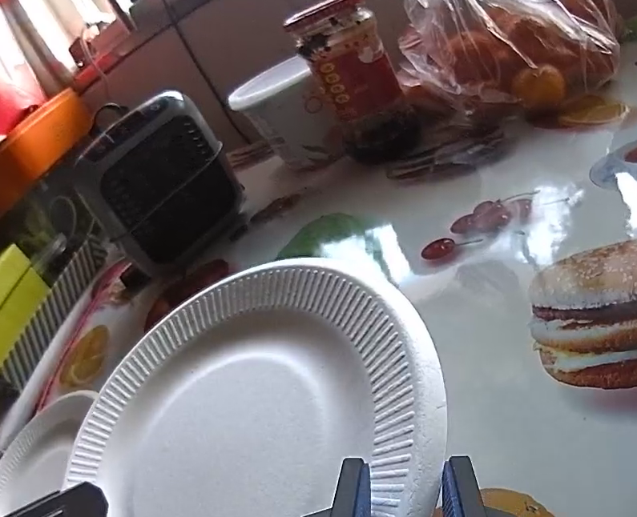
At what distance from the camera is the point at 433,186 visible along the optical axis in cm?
32.1

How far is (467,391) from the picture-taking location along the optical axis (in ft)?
0.609

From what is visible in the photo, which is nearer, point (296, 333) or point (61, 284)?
point (296, 333)

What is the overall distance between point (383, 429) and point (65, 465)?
0.262 meters

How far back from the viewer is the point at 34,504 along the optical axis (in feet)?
0.487

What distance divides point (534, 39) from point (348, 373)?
0.300m

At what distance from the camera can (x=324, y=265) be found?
19.0cm

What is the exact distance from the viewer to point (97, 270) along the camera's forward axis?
0.594 m

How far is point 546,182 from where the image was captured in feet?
0.879

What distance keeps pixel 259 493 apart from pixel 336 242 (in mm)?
193

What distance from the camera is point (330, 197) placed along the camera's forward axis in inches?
14.95

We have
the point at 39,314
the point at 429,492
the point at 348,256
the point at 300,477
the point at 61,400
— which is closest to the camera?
the point at 429,492

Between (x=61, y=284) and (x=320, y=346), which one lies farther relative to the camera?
(x=61, y=284)

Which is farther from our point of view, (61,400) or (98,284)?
(98,284)

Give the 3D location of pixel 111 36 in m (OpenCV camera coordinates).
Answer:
(-0.320, -0.344, 0.651)

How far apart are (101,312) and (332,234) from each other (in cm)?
25.7

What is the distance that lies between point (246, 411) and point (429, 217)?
168mm

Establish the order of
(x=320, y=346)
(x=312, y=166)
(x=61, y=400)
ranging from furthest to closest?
1. (x=312, y=166)
2. (x=61, y=400)
3. (x=320, y=346)

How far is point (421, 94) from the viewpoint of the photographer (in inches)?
15.19

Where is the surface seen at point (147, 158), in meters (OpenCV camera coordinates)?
(-0.135, -0.082, 0.370)

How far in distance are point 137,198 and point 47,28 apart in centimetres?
54.6

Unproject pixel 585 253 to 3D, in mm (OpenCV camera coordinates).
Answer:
(125, -6, 209)

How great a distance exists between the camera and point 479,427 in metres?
0.170
